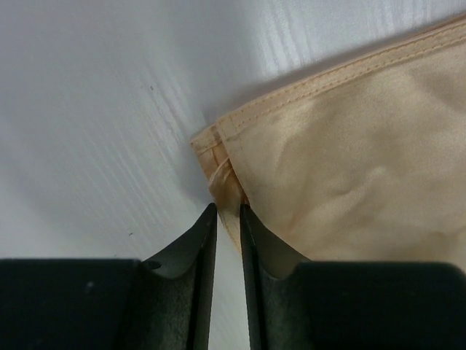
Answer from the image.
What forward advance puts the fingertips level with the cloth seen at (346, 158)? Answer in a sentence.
The fingertips would come level with the cloth after a forward move of 1.0 centimeters.
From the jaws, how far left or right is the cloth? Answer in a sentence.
With respect to the gripper tips, the lateral displacement of the cloth is 5.7 centimeters right.
